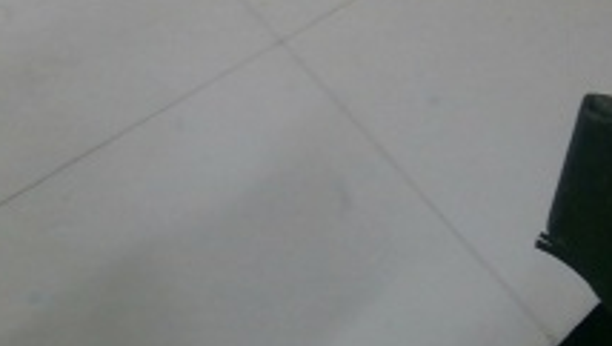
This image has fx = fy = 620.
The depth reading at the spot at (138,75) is 167 millimetres.
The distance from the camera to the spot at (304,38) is 189 millimetres.
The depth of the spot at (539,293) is 172 millimetres.
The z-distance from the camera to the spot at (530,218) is 182 millimetres.
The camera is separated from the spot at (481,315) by 165 millimetres.
